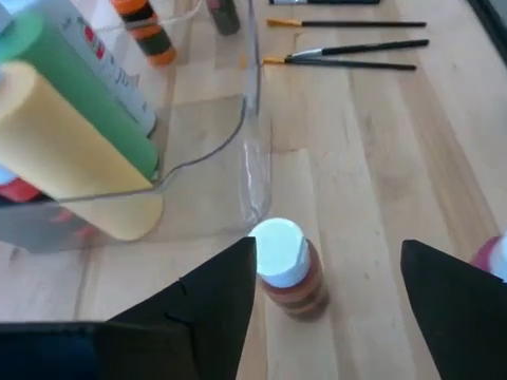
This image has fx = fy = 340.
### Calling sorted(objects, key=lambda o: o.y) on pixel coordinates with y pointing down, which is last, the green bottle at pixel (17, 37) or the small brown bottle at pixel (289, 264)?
The small brown bottle

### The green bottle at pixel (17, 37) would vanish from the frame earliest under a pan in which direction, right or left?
Right

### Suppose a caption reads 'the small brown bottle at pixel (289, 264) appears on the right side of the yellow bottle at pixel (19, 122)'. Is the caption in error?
No

